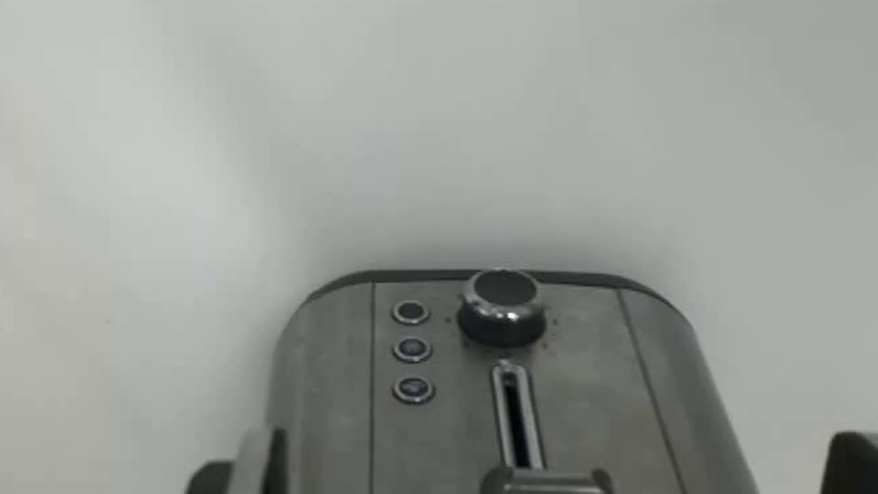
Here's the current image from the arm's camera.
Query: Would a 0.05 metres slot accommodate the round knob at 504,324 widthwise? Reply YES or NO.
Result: YES
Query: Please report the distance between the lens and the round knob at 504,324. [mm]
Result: The depth is 281 millimetres.
